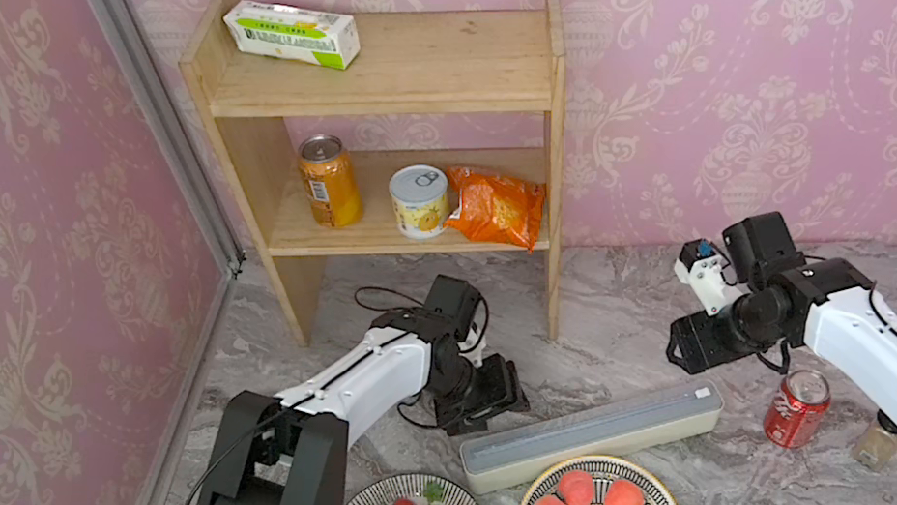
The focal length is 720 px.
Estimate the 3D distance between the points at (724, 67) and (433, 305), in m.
0.538
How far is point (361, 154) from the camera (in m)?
1.091
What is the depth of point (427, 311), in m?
0.800
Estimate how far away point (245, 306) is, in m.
1.164
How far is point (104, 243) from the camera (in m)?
0.923
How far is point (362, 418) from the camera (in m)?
0.605
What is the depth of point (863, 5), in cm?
92.4
